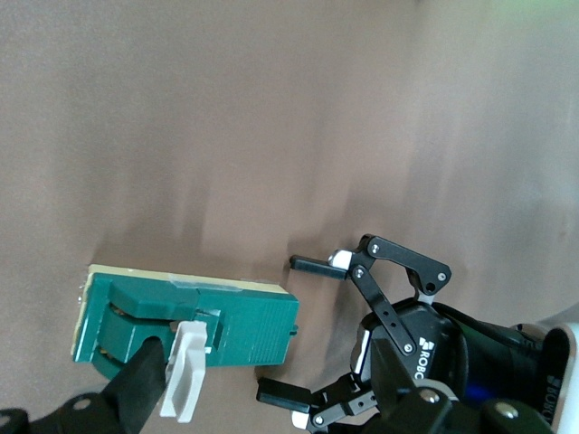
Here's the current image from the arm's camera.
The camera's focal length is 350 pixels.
the point at <242, 345> depth (from camera) = 19.9 centimetres
the point at <38, 340> depth (from camera) = 17.7 centimetres
the point at <412, 211> depth (from camera) = 30.3 centimetres
the point at <411, 136> depth (from camera) = 28.8 centimetres
the point at <413, 176> depth (from camera) = 29.7 centimetres
the point at <90, 400> depth (from camera) = 10.4 centimetres
the point at <329, 165> camera range = 25.2 centimetres
